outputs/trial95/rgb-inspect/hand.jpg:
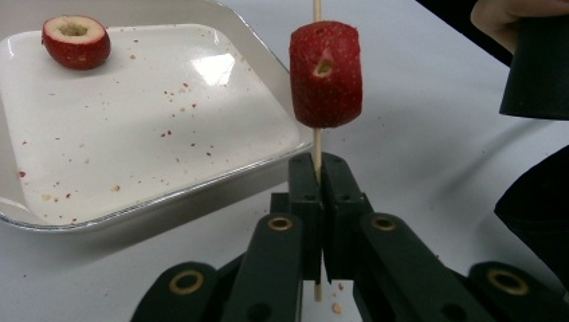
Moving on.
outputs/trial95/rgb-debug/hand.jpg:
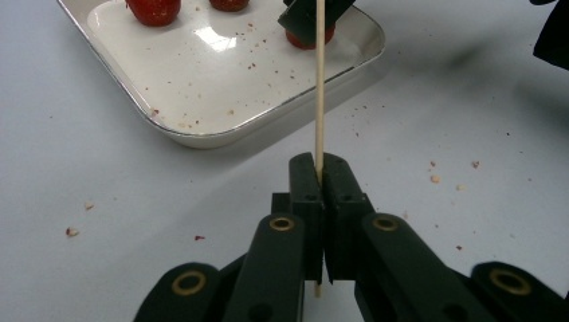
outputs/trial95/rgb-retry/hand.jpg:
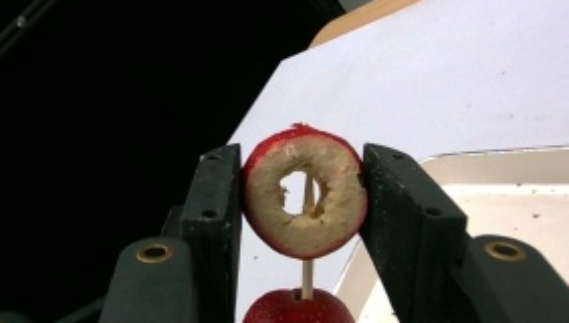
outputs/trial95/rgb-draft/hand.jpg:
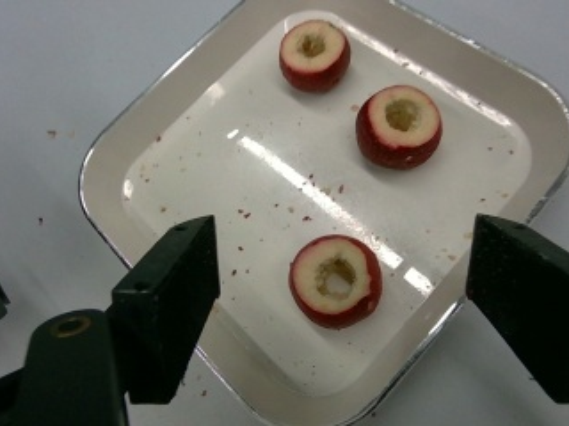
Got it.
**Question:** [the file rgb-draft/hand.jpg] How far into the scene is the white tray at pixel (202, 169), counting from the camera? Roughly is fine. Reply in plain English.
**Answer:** The estimated depth of the white tray at pixel (202, 169) from the camera is 17 centimeters.

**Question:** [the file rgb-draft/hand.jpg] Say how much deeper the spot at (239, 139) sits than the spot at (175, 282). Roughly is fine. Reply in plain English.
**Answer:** The depth offset of the spot at (239, 139) relative to the spot at (175, 282) is 10 centimeters.

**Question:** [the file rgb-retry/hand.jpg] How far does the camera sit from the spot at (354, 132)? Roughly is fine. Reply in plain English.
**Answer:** From the lens, the spot at (354, 132) is about 36 centimeters away.

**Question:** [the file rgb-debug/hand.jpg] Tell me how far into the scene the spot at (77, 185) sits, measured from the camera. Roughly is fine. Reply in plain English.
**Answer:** Relative to the camera, the spot at (77, 185) sits at a depth of 12 centimeters.

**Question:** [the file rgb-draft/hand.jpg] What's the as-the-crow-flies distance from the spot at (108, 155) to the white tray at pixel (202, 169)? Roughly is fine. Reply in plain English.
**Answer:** Straight-line distance, the spot at (108, 155) to the white tray at pixel (202, 169): 4 centimeters.

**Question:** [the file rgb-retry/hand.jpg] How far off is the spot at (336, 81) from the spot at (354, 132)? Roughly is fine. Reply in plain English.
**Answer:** Between the spot at (354, 132) and the spot at (336, 81), the distance is 11 centimeters.

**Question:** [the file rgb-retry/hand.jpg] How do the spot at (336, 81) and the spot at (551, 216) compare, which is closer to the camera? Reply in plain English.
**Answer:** When the spot at (336, 81) and the spot at (551, 216) are compared by distance to the camera, the closer is the spot at (551, 216).

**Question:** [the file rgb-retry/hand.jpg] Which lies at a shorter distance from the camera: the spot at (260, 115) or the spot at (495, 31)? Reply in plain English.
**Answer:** Between the spot at (260, 115) and the spot at (495, 31), the one more in the foreground is the spot at (495, 31).

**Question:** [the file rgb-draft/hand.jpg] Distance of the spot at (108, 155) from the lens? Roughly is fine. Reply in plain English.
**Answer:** The distance from the camera to the spot at (108, 155) is 17 centimeters.

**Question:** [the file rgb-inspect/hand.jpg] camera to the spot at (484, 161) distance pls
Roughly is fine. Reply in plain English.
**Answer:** The spot at (484, 161) sits 22 centimeters from the camera.

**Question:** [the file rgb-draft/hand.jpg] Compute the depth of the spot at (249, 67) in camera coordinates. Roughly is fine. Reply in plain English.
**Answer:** The picture puts the spot at (249, 67) at a depth of 18 centimeters.

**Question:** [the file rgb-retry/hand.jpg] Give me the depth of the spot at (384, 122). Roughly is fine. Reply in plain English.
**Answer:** The camera is separated from the spot at (384, 122) by 34 centimeters.

